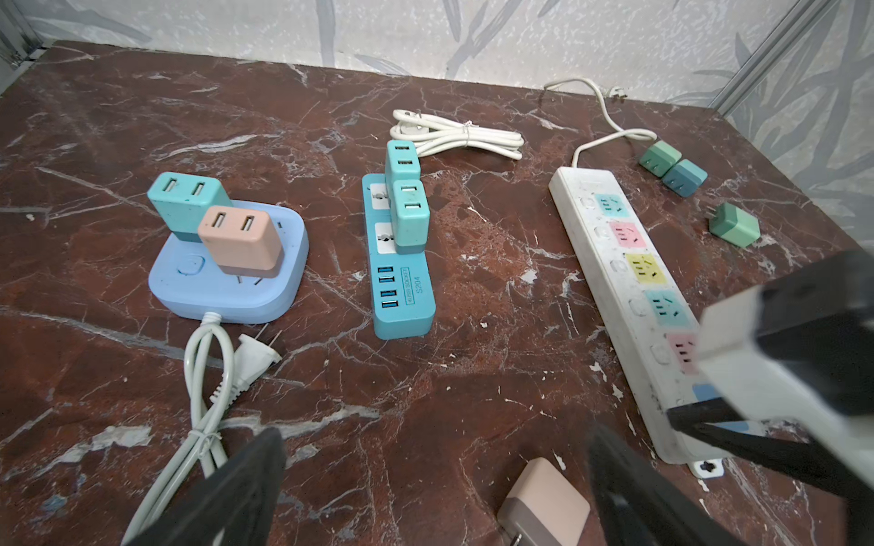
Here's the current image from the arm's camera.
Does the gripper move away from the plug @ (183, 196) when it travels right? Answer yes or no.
yes

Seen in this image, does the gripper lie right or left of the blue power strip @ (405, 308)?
right

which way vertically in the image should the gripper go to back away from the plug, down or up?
down

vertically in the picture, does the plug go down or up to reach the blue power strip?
down

